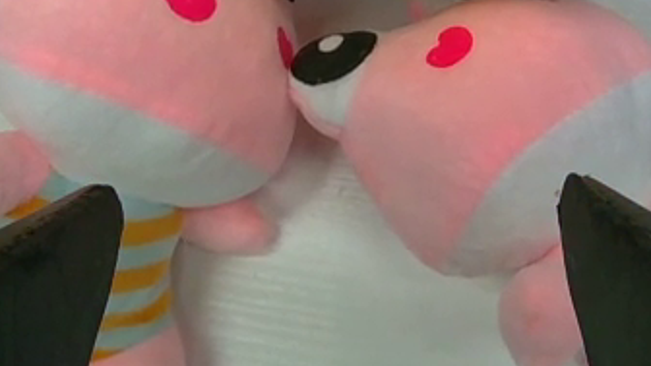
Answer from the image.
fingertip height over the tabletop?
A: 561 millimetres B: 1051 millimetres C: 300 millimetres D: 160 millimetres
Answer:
D: 160 millimetres
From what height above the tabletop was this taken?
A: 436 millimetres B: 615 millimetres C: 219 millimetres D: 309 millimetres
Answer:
D: 309 millimetres
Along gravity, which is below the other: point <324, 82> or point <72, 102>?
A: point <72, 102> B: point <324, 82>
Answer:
B: point <324, 82>
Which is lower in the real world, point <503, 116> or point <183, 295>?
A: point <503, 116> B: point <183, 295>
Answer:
B: point <183, 295>
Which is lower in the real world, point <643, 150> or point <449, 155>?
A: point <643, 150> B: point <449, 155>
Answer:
A: point <643, 150>
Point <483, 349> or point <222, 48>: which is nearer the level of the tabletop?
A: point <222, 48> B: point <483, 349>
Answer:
B: point <483, 349>
